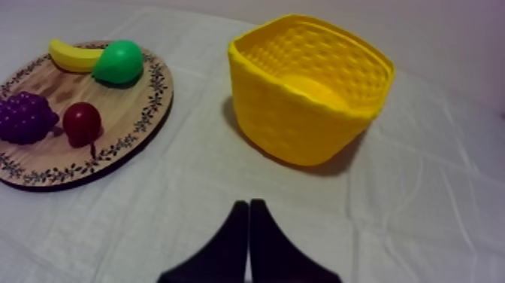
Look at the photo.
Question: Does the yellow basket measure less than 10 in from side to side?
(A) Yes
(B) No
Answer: (A) Yes

